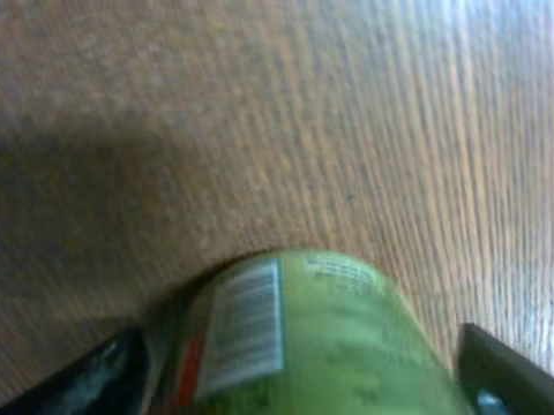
Query: Find the depth of the green can at 320,323. In mm, please.
Result: around 71 mm
Query: How far off is the point at 278,228 from whoever took this picture (mm)?
Result: around 97 mm
Query: Which has the lower depth value, the point at 425,74 or the point at 489,310?
Result: the point at 425,74
Query: The point at 104,264 and the point at 322,336: which one is nearer to the camera?
Result: the point at 322,336
